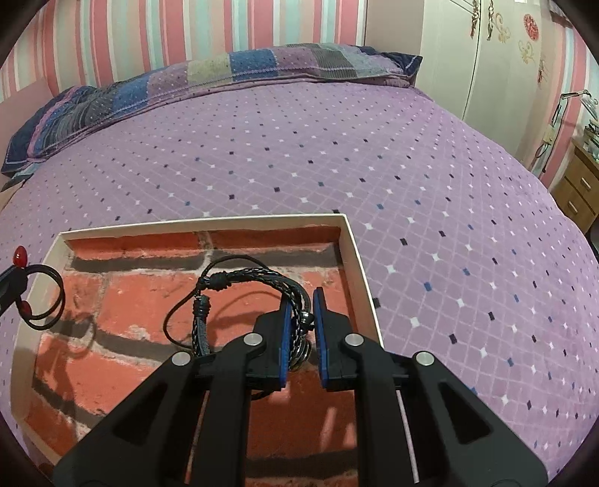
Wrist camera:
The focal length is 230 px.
Q1. depth of the point at (241,193)
I need it in cm. Digits only.
A1. 25.5

Q2. Need depth of the point at (466,144) from the camera. I need it in cm. Digits only.
A2. 39.4

Q3. In this image, is the point at (492,277) over 10 centimeters away from the camera? Yes or no?
A3. Yes

Q4. In the actual world, the point at (466,144) is how far from the point at (154,337), in cm? Digits only.
A4. 62.4

Q5. Compare the depth of the point at (235,162) and the point at (463,305). Which is farther?
A5. point at (235,162)

Q6. What depth would a depth sensor at the camera report for the point at (435,323), in cm? Digits only.
A6. 15.0

Q7. depth from camera for the point at (154,337)
I need it in cm. Digits only.
A7. 13.8

